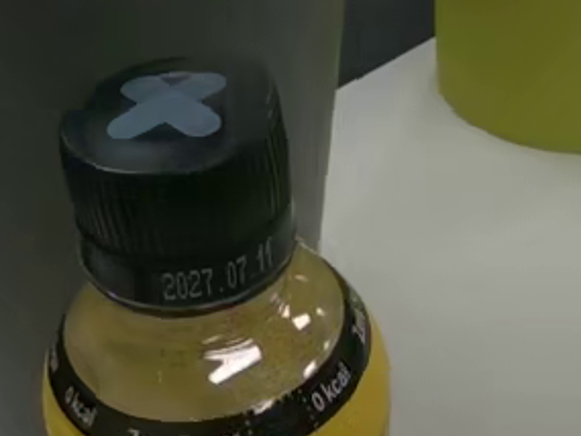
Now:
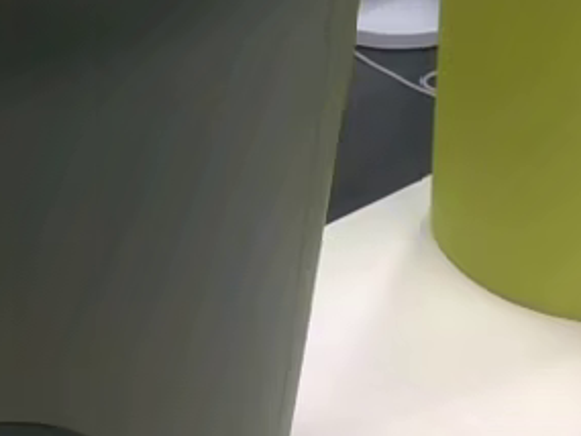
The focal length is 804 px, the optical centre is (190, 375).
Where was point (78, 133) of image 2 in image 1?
out of view
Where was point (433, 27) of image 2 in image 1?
out of view
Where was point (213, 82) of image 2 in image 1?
out of view
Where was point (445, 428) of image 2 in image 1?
[455, 251]
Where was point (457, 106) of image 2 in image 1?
out of view
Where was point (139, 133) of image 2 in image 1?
out of view
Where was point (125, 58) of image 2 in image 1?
out of view
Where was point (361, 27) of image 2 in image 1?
out of view
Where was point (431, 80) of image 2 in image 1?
out of view
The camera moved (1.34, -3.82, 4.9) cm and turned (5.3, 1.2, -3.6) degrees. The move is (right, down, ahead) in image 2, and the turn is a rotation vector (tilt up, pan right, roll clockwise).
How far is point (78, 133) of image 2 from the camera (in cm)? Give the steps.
Same point in image 1: out of view, so can't triangulate
Depth ≈ 11.4 cm
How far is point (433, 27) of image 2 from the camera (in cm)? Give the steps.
Same point in image 1: out of view, so can't triangulate
Depth ≈ 225.8 cm
